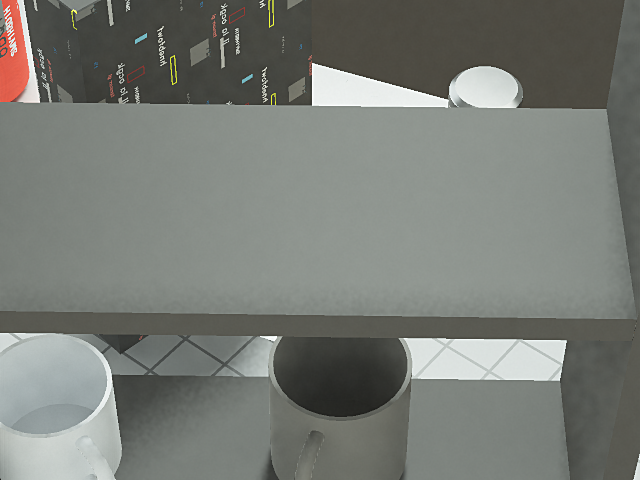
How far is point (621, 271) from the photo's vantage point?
907mm

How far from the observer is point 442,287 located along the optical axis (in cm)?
89.9

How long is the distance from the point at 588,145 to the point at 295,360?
0.260 metres

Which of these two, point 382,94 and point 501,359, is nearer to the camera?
point 501,359

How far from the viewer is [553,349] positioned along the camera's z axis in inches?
48.21

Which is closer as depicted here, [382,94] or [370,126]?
[370,126]

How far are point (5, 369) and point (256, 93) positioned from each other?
251 mm

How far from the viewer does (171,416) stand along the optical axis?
1161 millimetres

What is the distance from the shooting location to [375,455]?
1.076 meters

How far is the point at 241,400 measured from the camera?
3.839 feet

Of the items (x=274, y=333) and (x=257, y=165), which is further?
(x=257, y=165)

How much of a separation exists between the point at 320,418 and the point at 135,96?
0.765ft

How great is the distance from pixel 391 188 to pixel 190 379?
0.969 feet

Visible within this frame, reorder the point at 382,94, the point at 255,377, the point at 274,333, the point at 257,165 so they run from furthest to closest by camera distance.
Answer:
the point at 382,94 → the point at 255,377 → the point at 257,165 → the point at 274,333

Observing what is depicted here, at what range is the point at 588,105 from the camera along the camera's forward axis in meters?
1.763

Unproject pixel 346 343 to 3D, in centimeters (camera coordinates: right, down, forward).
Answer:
(1.8, 6.8, 112.2)

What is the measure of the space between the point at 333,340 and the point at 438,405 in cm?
9.9

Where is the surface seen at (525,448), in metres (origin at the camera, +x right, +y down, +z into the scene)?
(0.138, 0.140, 1.143)

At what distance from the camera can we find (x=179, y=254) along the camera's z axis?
0.915 meters

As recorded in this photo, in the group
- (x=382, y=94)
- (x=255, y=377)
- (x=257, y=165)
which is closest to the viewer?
(x=257, y=165)

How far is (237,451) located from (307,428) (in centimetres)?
10.3

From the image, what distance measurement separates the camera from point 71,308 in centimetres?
88.9

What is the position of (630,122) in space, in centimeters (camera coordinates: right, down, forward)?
(16.7, -6.3, 91.2)
